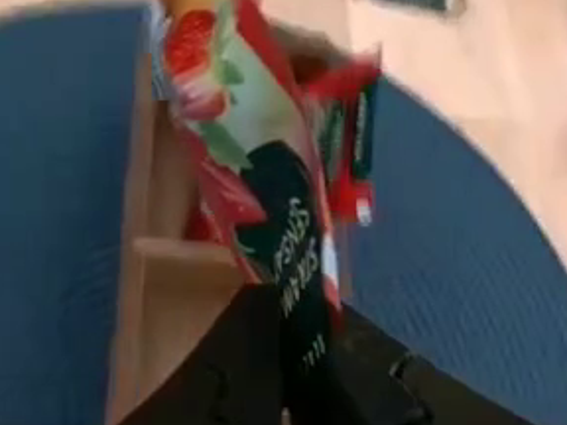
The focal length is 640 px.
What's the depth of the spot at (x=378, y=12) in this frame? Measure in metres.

Around 0.340 m.

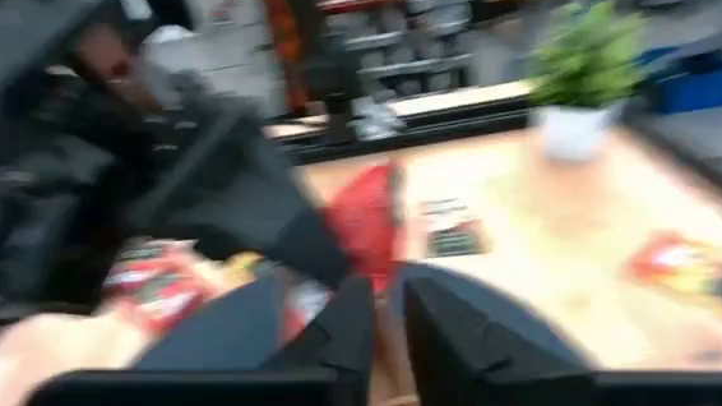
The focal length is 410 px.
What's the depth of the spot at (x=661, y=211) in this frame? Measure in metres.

Around 0.397 m.

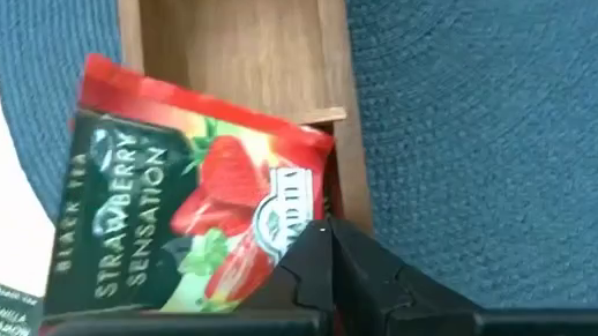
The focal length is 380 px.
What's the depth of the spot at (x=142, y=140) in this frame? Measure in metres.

Around 0.089 m.

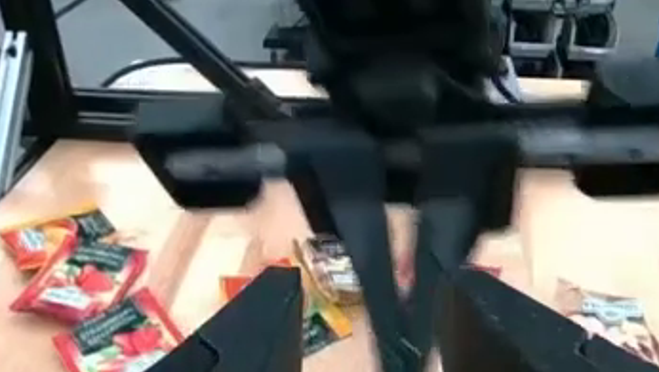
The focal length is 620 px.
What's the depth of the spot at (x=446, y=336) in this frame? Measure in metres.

Around 0.095 m.

